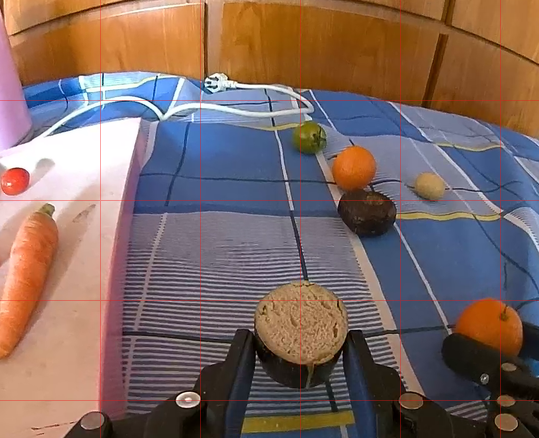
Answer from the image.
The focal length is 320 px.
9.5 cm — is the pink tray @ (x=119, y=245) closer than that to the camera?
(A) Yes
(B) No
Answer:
B
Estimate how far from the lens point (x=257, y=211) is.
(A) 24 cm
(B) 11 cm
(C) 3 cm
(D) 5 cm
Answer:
A
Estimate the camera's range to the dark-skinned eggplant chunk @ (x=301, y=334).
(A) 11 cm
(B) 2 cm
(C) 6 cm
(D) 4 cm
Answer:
A
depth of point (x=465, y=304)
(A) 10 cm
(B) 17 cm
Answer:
B
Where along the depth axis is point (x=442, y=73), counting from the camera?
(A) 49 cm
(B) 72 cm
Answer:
A
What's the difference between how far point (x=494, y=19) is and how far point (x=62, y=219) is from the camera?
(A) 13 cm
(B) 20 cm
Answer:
B
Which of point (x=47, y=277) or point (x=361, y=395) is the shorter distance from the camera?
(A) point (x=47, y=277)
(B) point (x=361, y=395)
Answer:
B
